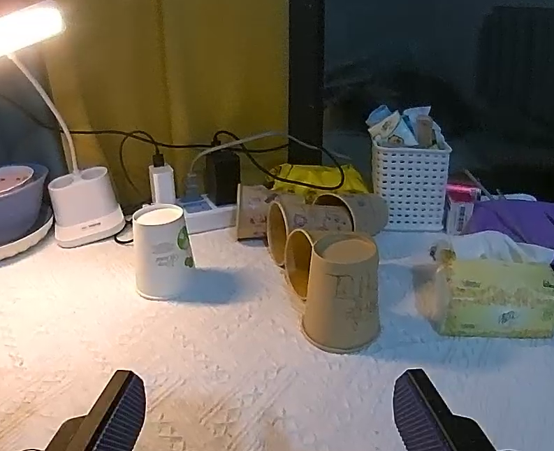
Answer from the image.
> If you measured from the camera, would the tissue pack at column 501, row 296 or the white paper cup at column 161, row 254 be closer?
tissue pack
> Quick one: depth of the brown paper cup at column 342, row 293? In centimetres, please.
34.2
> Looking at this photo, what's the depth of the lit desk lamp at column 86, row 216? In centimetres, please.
57.5
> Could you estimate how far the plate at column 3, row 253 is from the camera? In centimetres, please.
48.7
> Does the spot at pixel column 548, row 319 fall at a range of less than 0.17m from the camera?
No.
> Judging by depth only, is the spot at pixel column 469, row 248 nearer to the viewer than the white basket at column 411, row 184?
Yes.
